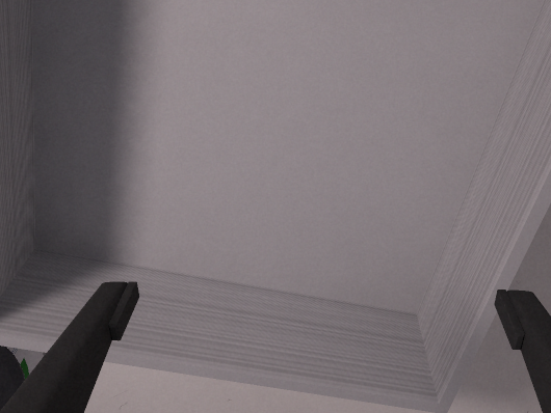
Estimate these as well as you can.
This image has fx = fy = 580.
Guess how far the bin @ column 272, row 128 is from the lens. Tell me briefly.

I'd say 27.8 centimetres.

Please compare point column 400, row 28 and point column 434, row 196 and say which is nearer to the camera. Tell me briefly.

Point column 400, row 28 is the nearer one.

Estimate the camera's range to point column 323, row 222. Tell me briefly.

The depth is 30.4 centimetres.

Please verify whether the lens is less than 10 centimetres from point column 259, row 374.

no

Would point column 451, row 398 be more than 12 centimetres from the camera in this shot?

yes

